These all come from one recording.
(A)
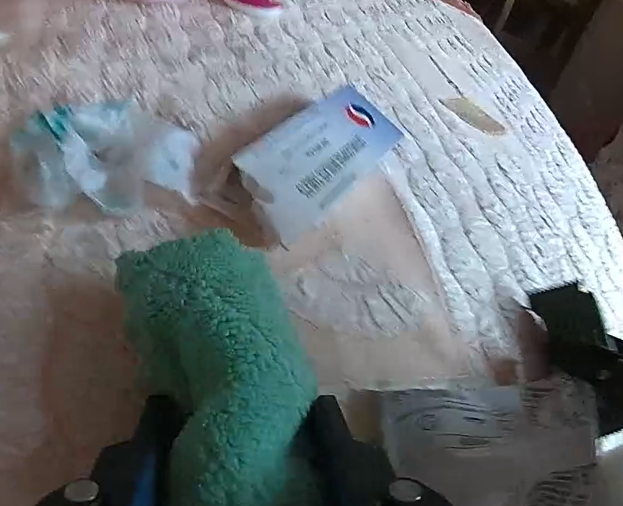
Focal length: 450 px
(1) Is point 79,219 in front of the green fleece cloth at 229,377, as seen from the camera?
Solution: No.
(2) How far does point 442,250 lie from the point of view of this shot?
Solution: 232 mm.
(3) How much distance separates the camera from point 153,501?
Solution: 78 mm.
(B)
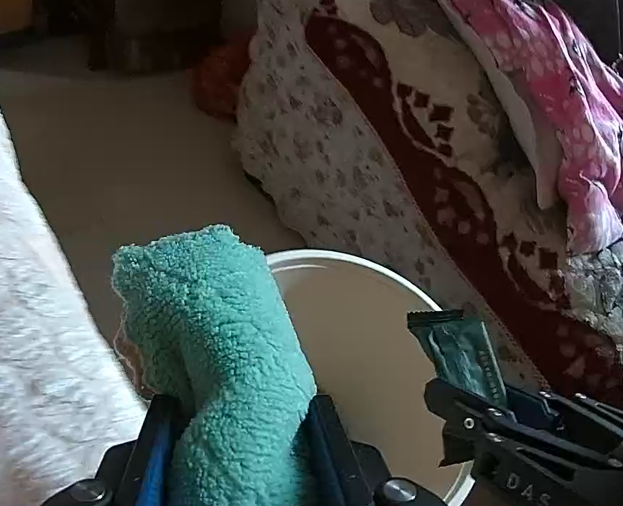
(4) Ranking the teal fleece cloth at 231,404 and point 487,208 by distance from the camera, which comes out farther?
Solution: Point 487,208.
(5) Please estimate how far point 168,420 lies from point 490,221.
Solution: 517 mm.
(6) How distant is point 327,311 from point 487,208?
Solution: 256 mm.
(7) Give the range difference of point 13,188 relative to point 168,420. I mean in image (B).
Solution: 152 mm.
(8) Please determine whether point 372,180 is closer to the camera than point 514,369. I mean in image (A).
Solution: No.
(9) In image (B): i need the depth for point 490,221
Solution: 533 mm.
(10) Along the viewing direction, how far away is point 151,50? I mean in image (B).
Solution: 1175 mm.
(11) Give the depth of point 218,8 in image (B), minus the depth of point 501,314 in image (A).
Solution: 1018 mm.
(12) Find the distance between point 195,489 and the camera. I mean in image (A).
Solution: 82 mm.
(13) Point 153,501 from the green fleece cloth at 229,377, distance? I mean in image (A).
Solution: 35 mm.
